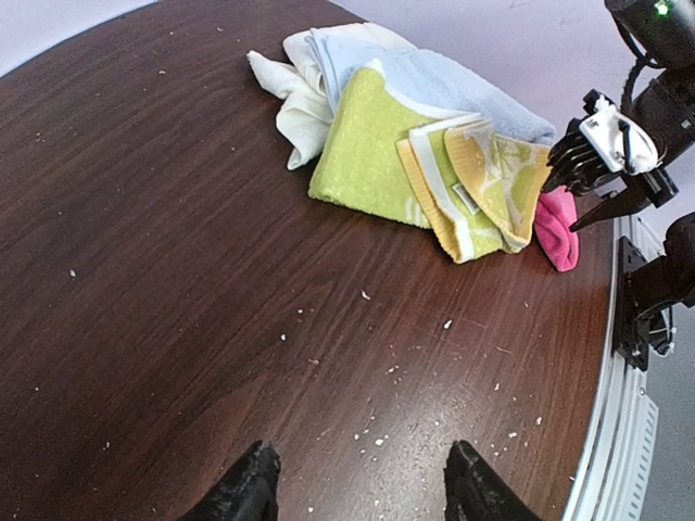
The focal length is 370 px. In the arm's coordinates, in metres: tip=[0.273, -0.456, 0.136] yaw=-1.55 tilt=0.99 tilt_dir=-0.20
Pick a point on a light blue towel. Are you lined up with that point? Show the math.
Light blue towel: pixel (428, 76)
Where the gripper would land, going straight down: (294, 460)
Offset right in the image ≈ 0.101 m
Offset up in the image ≈ 0.361 m
Image right, in the arm's axes = (cos(yaw), sin(yaw)) = (cos(-1.55), sin(-1.55)) = (0.021, -1.000)
Image up, in the arm's axes = (-sin(yaw), cos(yaw)) = (1.000, 0.021)
Move = offset right * image right + offset up * image up = 0.101 * (0.021, -1.000) + 0.361 * (1.000, 0.021) = (0.363, -0.093) m
Target = tip + move = (0.273, -0.456) + (0.363, -0.093) = (0.636, -0.549) m
Length of the move = sqrt(0.363^2 + (-0.093)^2) = 0.375 m
Lined up (within 0.02 m)? 0.375 >= 0.02, so no
